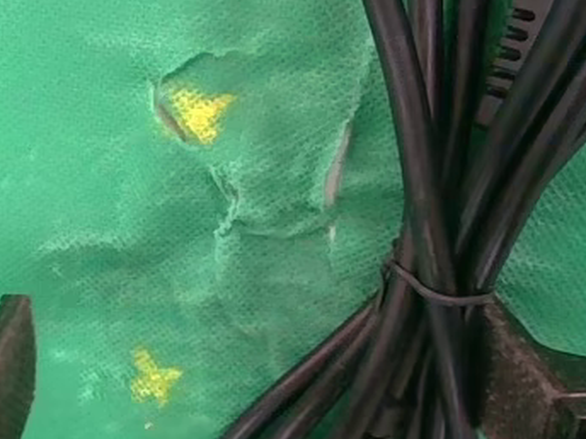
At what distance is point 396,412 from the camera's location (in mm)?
145

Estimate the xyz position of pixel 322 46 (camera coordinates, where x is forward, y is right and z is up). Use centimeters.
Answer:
(14.0, 0.5, 3.2)

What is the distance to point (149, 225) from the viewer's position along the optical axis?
15.1 centimetres

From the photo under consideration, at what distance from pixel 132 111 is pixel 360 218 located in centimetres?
5.1

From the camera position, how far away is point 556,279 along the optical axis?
156 millimetres

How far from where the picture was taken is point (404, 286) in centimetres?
14.0

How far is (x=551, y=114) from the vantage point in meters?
0.125

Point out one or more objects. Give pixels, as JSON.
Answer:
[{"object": "thick black coiled data cable", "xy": [431, 177]}]

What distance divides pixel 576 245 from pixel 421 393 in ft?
0.138

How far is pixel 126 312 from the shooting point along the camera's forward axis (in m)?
0.158

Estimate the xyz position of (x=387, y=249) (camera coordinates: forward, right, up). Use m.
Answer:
(0.147, 0.018, -0.006)

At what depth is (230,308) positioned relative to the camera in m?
0.153

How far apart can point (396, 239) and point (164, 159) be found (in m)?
0.049

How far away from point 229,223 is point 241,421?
4.3 centimetres

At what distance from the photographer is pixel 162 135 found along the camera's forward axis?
0.483ft
